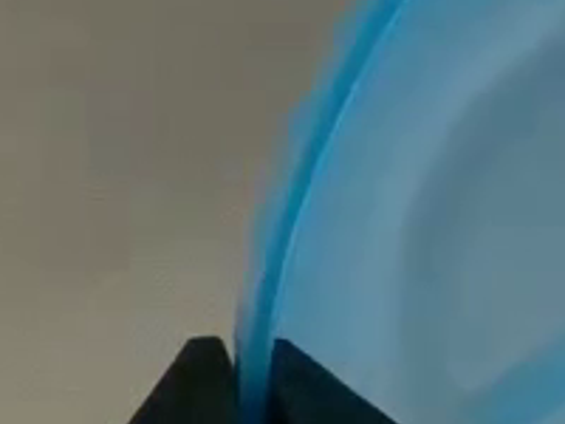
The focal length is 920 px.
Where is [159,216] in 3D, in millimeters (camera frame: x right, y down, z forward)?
(-29, 1, 215)

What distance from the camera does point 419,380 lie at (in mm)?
141

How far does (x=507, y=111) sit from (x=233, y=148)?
9.2 centimetres

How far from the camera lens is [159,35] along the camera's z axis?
21.2 cm

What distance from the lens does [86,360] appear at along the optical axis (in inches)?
8.34

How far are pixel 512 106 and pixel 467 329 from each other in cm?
3.4

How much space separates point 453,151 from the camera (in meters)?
0.137

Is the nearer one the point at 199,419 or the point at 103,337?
the point at 199,419

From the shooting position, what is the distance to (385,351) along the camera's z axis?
0.137 meters

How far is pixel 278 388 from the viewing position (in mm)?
90

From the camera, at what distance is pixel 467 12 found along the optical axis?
127 mm

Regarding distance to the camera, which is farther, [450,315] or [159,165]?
[159,165]

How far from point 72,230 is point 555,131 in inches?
4.43

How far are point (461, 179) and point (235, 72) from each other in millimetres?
92

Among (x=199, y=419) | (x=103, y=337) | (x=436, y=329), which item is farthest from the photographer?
(x=103, y=337)

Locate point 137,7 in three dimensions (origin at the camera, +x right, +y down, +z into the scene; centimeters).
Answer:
(-3.4, -4.7, 21.1)

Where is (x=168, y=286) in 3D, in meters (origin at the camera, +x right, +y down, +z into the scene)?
(-0.028, 0.018, 0.216)

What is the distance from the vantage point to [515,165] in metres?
0.142

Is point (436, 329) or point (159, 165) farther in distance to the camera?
point (159, 165)

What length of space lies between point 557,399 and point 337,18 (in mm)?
110

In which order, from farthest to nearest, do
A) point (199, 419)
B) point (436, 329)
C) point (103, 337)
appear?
point (103, 337)
point (436, 329)
point (199, 419)

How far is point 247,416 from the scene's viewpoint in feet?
0.298
